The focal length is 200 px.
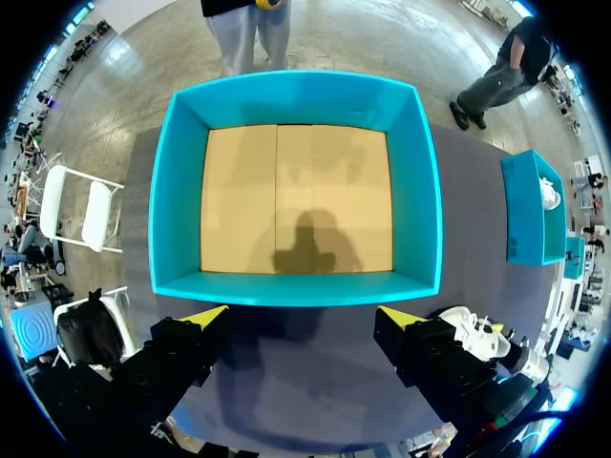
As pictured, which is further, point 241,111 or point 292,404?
point 292,404

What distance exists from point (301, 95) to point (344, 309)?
1.213 ft

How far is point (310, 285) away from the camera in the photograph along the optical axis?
266mm

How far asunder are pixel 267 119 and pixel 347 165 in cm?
17.0

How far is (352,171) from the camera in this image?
1.124 ft

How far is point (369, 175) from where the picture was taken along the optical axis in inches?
13.50

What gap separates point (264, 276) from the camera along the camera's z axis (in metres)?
0.32

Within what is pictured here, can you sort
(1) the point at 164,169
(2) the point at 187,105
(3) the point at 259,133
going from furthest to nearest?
(3) the point at 259,133 > (2) the point at 187,105 > (1) the point at 164,169

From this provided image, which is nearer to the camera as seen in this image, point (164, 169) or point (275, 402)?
point (164, 169)

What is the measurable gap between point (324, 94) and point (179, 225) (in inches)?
11.85

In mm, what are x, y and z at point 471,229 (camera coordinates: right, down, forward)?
(386, -10, 349)

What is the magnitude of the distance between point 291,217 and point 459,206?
0.37 meters

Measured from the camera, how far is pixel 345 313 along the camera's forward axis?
346 mm

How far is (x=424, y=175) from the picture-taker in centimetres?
23.0

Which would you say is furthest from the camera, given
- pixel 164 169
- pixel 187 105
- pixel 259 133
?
pixel 259 133

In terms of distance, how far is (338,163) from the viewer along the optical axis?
1.123 feet

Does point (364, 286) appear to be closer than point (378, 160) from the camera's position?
Yes

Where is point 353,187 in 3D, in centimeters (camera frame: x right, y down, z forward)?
(8.8, -8.2, 34.2)

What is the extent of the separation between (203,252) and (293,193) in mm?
196

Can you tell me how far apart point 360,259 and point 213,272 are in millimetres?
264

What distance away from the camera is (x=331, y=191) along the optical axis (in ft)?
1.12

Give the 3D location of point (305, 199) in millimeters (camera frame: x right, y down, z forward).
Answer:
(2, -58, 342)

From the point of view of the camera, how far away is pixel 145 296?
34.6 cm
